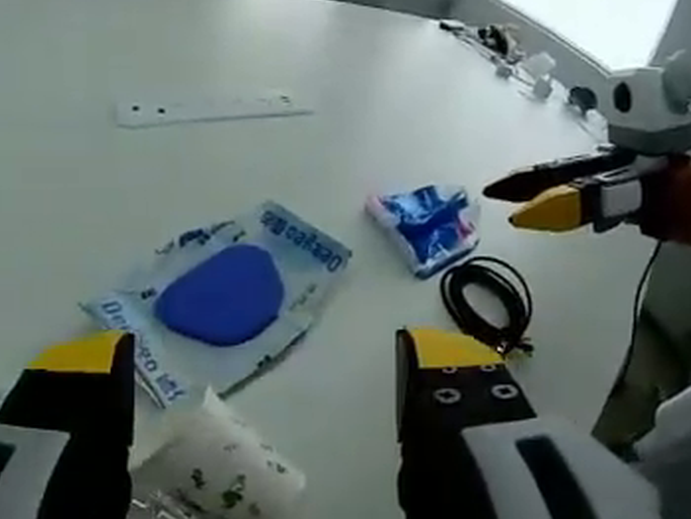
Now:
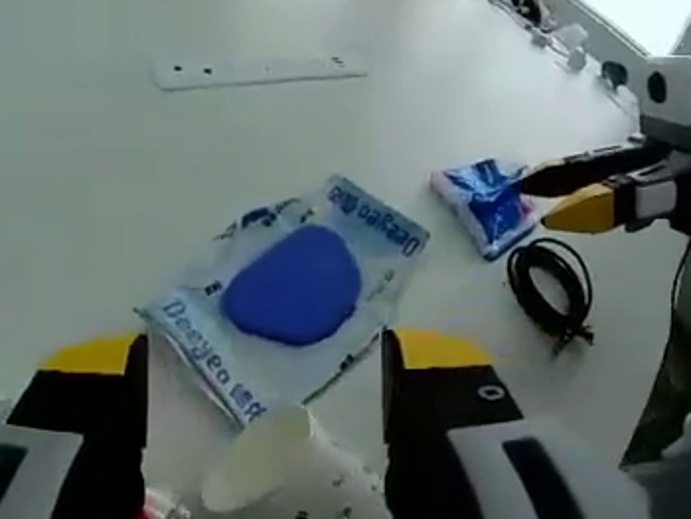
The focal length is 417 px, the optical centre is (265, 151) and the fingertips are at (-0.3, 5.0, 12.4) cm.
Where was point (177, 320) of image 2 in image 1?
[113, 316]
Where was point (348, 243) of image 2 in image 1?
[275, 260]
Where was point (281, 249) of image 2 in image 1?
[212, 264]
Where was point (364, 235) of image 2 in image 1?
[291, 253]
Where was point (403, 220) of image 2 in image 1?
[327, 239]
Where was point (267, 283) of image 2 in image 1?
[198, 291]
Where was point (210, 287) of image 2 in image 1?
[145, 292]
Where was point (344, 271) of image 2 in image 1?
[269, 283]
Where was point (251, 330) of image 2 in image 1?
[180, 330]
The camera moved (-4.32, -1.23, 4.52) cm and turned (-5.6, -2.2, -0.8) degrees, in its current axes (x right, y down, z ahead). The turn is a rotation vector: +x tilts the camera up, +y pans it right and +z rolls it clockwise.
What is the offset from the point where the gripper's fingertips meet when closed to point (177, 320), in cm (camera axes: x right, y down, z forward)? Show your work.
Same point in image 1: (113, 316)
Lens distortion: too large to triangulate
Depth by eye ~ 22.3 cm
Right of the camera ~ -5.1 cm
Down from the camera ~ 9.7 cm
From the fingertips = (right, down, depth) - fingertips = (-5.1, 9.7, 22.3) - (-0.3, 5.0, 12.4) = (-4.8, 4.7, 9.9) cm
Would closing now pinch that exact spot? no
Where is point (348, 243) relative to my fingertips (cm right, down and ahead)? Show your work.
Same point in image 1: (275, 260)
Lens distortion: small
Without the rotation = (275, 260) rotated by (5.6, 2.2, 0.8) degrees = (289, 218)
Shift in x = 289 - 348 = -59 px
Pixels from centre = 289 - 265 = 24 px
Depth = (focal length * move right - pixels from centre * move ahead) / shift = (417 * (-4.32) - 24 * 4.52) / (-59) = (-1801.44 - 108.48) / (-59) = -1909.92 / (-59) = 32.4 cm
Right of the camera ~ 6.7 cm
Down from the camera ~ 7.4 cm
From the fingertips = (right, down, depth) - fingertips = (6.7, 7.4, 32.4) - (-0.3, 5.0, 12.4) = (7.0, 2.4, 20.0) cm
Would closing now pinch that exact spot? no
